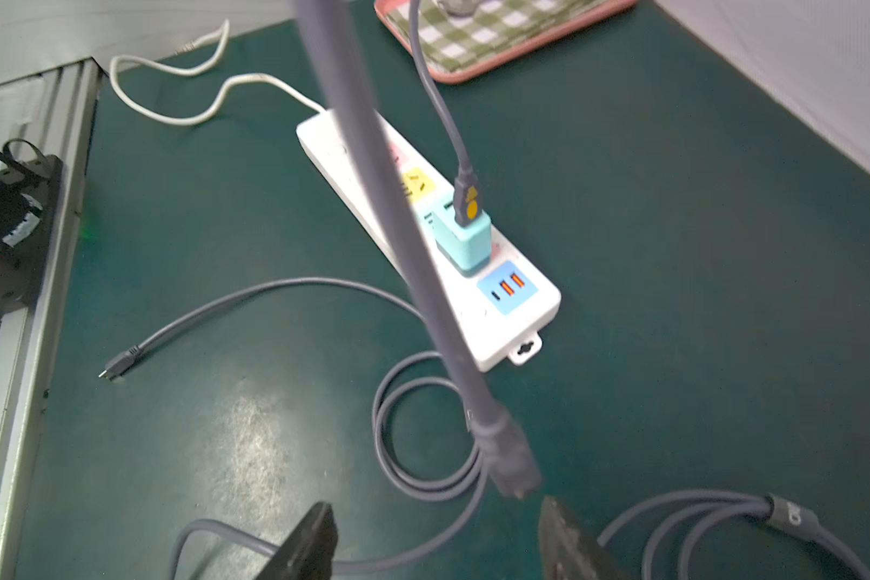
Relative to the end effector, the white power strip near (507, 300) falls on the right.
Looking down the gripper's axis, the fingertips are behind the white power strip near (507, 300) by 0.182 m.
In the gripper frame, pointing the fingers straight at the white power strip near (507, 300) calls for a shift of 0.053 m to the right and 0.022 m down.
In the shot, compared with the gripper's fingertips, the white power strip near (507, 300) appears higher.
